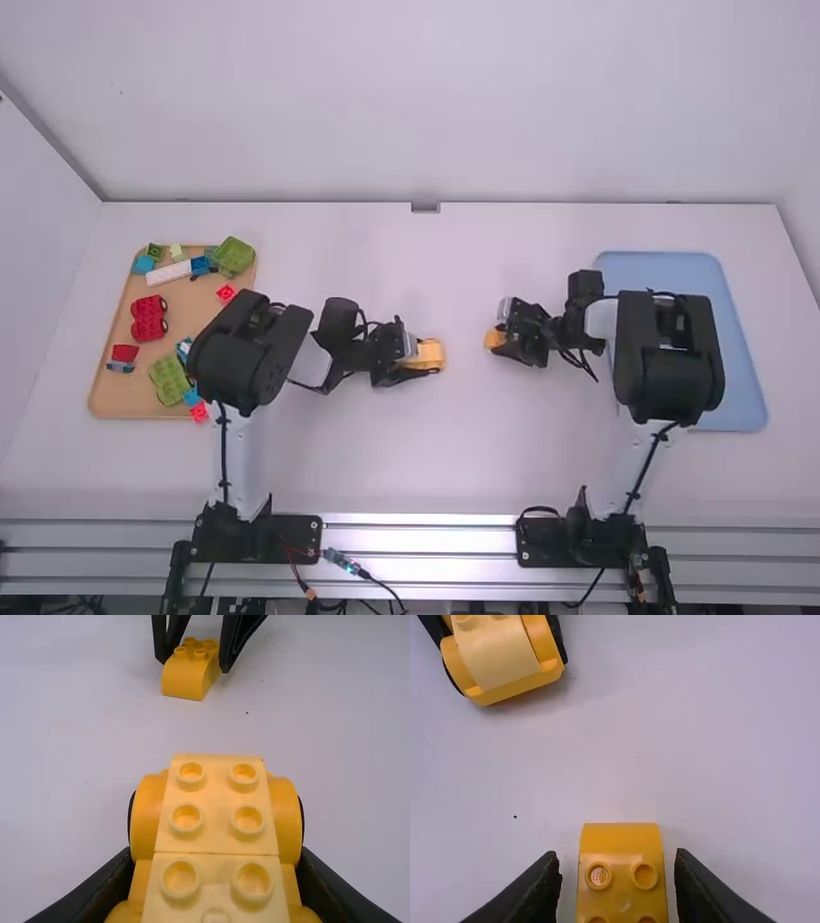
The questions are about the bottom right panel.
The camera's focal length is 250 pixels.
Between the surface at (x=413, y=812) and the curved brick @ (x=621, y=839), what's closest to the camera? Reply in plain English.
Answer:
Between the surface at (x=413, y=812) and the curved brick @ (x=621, y=839), the lens is nearest to the curved brick @ (x=621, y=839).
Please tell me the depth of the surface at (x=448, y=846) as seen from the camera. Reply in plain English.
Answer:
Along the camera's viewing axis, the surface at (x=448, y=846) is 11.6 centimeters out.
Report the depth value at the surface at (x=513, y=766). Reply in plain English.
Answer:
The range from the camera to the surface at (x=513, y=766) is 13.4 centimeters.
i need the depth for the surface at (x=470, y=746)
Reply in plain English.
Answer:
The surface at (x=470, y=746) appears at a camera distance of 14.0 centimeters.
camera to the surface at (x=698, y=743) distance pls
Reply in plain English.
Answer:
The range from the camera to the surface at (x=698, y=743) is 13.9 centimeters.
